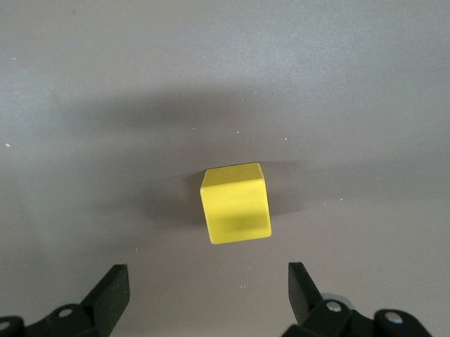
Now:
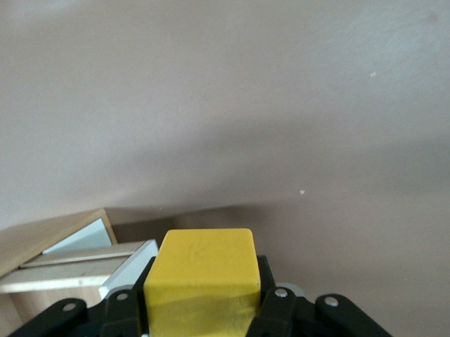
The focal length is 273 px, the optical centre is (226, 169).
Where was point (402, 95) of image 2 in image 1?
[42, 171]
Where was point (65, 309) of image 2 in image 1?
on the gripper
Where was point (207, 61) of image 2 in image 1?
out of view
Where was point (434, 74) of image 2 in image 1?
[68, 154]
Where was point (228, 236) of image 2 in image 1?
moved
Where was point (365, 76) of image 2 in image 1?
[1, 145]
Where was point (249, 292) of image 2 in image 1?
moved
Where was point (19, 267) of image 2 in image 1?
out of view
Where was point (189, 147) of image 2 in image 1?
out of view
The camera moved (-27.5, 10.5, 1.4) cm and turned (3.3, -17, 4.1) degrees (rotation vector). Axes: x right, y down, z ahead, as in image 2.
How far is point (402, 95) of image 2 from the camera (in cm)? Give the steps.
Match in image 1: (42, 171)
Lens distortion: small
Corrected for the turn = (42, 171) rotated by (-3.3, 17, -4.1) degrees = (143, 194)
Disparity in x = 143 - 402 = -259 px
Pixels from centre = 143 - 226 = -83 px
Depth = (focal length · move right - pixels from centre · move ahead) / disparity = (273 · (-27.5) - (-83) · 1.4) / (-259) = (-7507.5 - (-116.2)) / (-259) = -7391.3 / (-259) = 28.5 cm
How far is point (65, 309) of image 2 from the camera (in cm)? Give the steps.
Match in image 1: it moves with the camera, so can't triangulate
Depth by eye ≈ 10.3 cm
